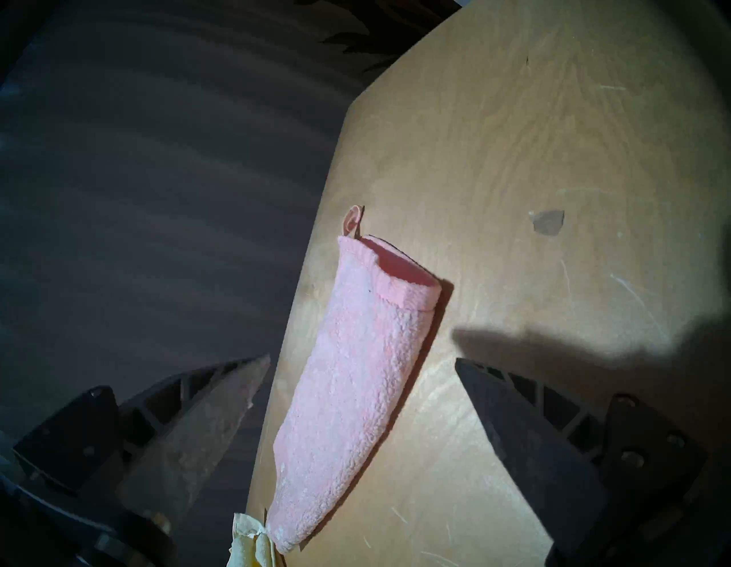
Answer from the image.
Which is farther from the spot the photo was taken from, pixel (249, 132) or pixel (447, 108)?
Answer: pixel (249, 132)
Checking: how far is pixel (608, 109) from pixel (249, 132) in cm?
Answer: 101.1cm
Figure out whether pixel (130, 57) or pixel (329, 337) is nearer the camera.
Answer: pixel (329, 337)
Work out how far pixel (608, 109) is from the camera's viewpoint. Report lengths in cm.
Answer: 10.0cm
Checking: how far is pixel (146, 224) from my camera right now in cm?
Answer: 82.1cm
